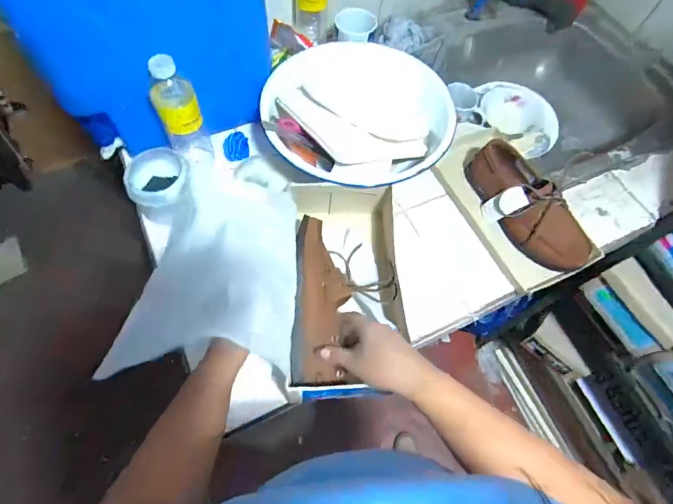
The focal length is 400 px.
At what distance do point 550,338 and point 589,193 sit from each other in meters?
0.506

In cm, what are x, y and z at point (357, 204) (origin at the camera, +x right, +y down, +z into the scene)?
(3.5, -7.7, 65.1)

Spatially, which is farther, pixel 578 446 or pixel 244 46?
pixel 578 446

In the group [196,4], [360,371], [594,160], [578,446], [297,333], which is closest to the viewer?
[360,371]

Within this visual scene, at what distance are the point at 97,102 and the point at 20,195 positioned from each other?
4.649ft

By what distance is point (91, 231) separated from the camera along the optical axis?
1858mm

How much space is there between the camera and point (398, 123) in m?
0.712

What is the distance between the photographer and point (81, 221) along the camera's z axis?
1824 mm

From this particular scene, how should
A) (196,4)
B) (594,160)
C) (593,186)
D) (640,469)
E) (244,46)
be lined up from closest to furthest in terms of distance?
(196,4) < (244,46) < (593,186) < (594,160) < (640,469)

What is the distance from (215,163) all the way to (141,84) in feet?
0.541

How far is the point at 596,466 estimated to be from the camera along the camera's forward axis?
43.19 inches

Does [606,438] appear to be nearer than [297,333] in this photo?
No

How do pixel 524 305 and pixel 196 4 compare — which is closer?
pixel 196 4

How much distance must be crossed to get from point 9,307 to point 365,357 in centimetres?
172.8

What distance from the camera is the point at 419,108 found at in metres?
0.712

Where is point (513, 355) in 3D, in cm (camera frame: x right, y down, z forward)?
(56.9, 33.2, 128.7)

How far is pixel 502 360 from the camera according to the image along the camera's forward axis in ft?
4.336

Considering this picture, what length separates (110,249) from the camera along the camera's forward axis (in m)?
1.909

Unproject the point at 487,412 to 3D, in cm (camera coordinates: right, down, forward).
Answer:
(14.4, 15.3, 38.2)

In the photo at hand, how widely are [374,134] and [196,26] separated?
0.325 m

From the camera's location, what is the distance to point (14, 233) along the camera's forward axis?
1.630 m

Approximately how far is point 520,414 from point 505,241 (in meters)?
0.908

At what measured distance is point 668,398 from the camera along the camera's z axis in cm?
77.7
